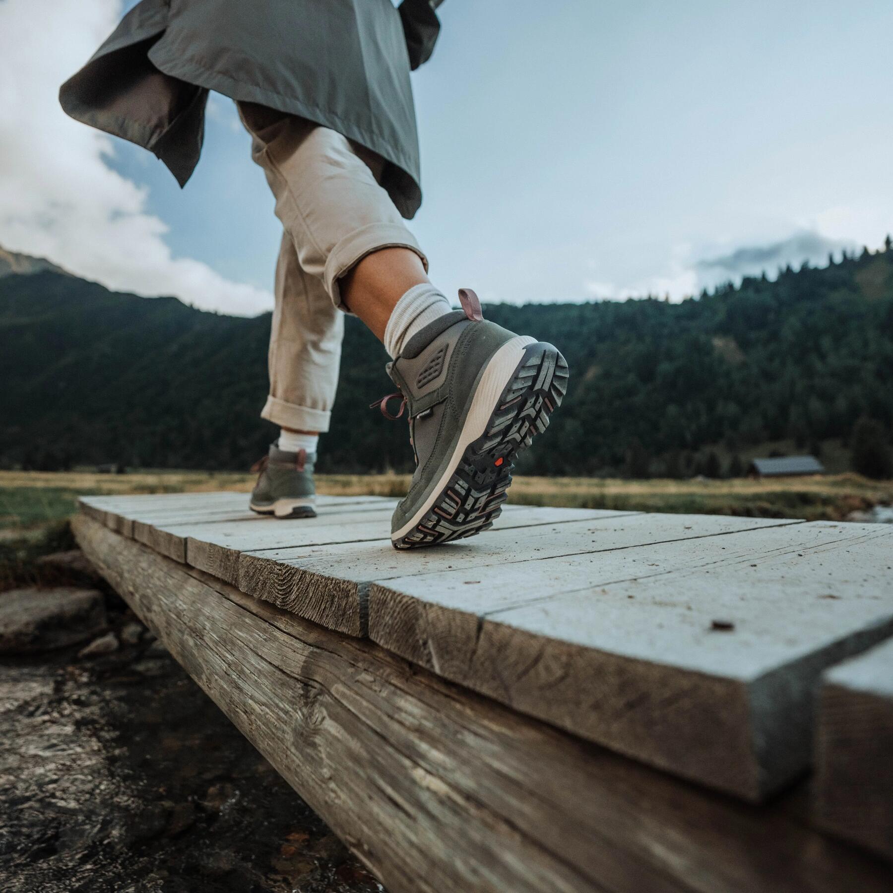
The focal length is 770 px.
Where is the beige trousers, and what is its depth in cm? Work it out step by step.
Pixel: (316, 253)
Opposite edges: (308, 429), (321, 127)
Apparent span = sqrt((321 - 308)^2 + (429 - 127)^2) = 302 px
Actual span: about 42.3 cm
Distance = focal length * actual span / apparent span = 770 * 42.3 / 302 = 107.9 cm
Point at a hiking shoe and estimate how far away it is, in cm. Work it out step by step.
Pixel: (467, 419)
Opposite edges: (431, 544), (494, 324)
Apparent span = sqrt((494 - 431)^2 + (544 - 324)^2) = 229 px
Actual span: about 25.9 cm
Distance = focal length * actual span / apparent span = 770 * 25.9 / 229 = 87.1 cm
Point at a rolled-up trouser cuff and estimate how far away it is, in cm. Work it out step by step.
Pixel: (362, 248)
Opposite edges: (322, 276), (406, 228)
Apparent span = sqrt((406 - 322)^2 + (276 - 228)^2) = 97 px
Actual span: about 12.1 cm
Distance = focal length * actual span / apparent span = 770 * 12.1 / 97 = 96.1 cm
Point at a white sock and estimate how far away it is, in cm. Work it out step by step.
Pixel: (414, 315)
Opposite edges: (385, 349), (437, 289)
Apparent span = sqrt((437 - 385)^2 + (349 - 289)^2) = 79 px
Actual span: about 9.5 cm
Distance = focal length * actual span / apparent span = 770 * 9.5 / 79 = 92.6 cm
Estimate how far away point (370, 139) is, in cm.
114.1
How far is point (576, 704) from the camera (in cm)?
51.3
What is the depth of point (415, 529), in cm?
90.3
